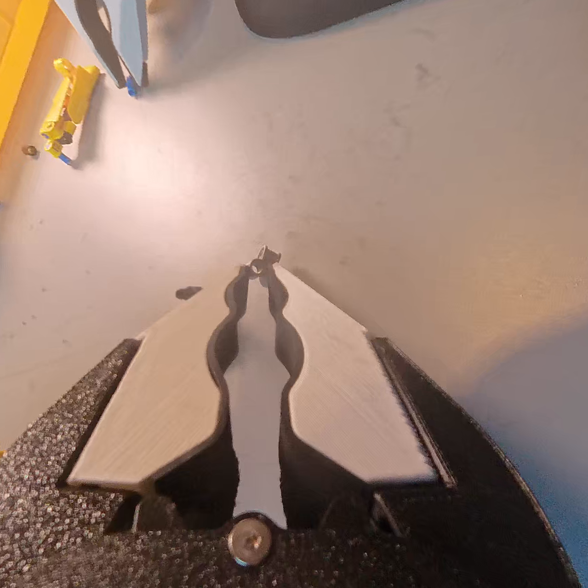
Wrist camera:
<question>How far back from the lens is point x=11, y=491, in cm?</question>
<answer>5.6</answer>
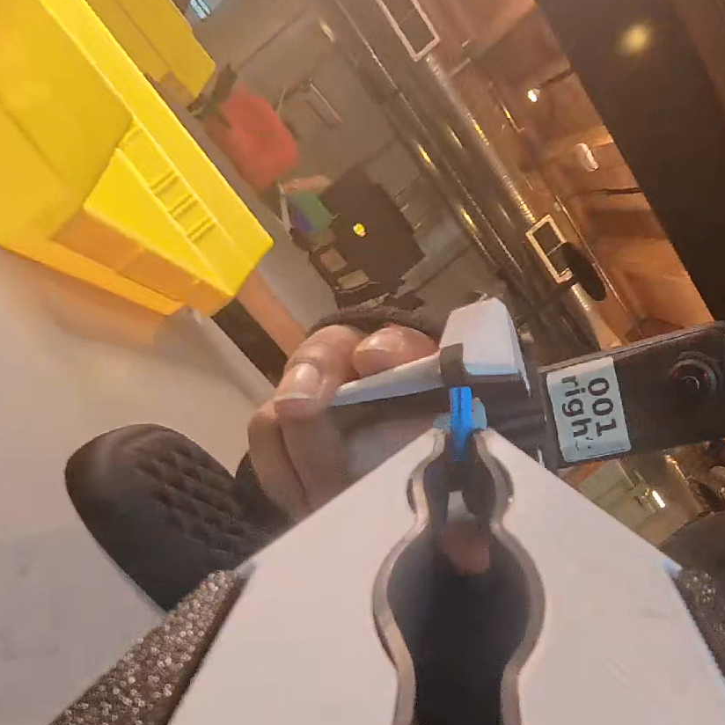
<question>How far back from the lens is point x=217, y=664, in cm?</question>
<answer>7.9</answer>
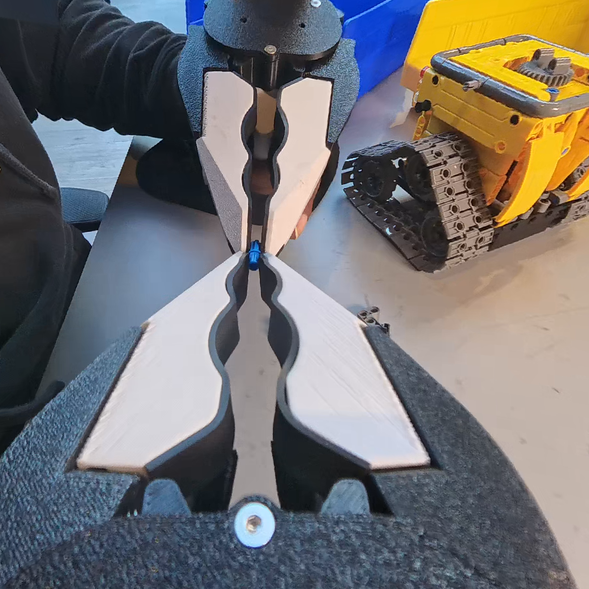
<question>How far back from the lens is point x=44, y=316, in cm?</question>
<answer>20.7</answer>
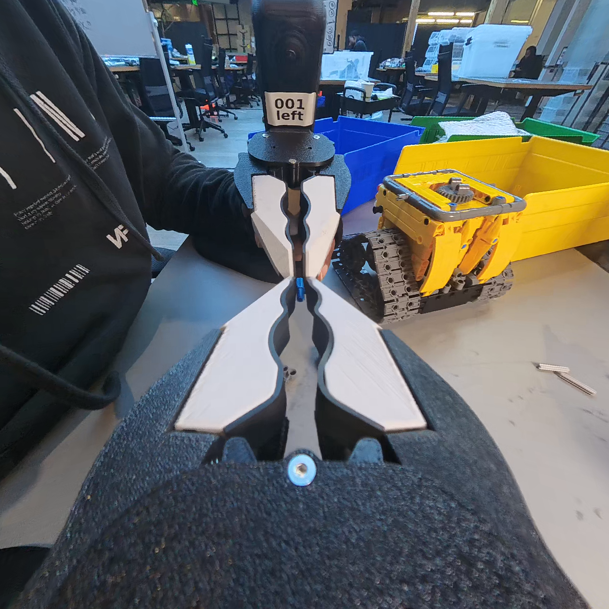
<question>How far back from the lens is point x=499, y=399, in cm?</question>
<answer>20.5</answer>
